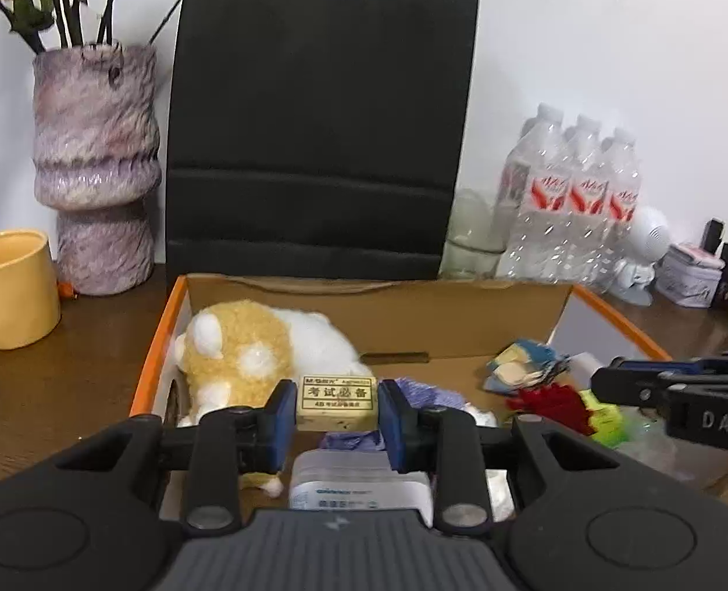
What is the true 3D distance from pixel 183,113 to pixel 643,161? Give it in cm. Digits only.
60.2
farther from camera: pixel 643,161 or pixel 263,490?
pixel 643,161
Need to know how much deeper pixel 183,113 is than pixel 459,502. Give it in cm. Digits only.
25.1
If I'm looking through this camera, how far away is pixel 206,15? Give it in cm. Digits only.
28.6
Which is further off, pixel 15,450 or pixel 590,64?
pixel 590,64
